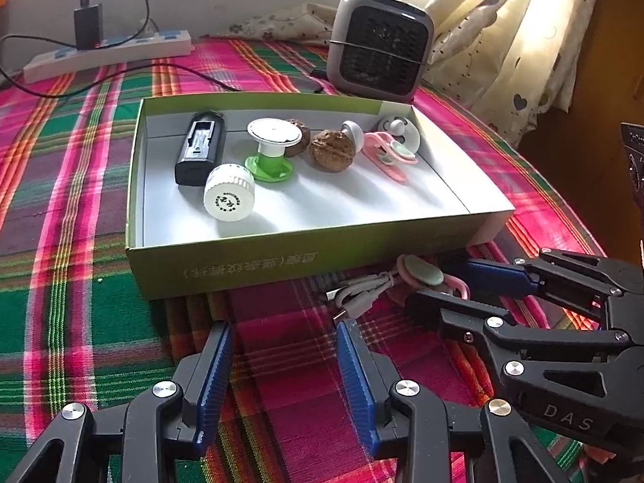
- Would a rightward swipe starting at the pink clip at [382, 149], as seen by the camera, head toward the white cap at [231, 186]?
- no
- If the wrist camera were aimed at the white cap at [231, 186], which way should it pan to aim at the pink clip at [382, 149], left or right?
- right
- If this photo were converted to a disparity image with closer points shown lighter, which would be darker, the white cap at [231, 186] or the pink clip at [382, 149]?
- the pink clip
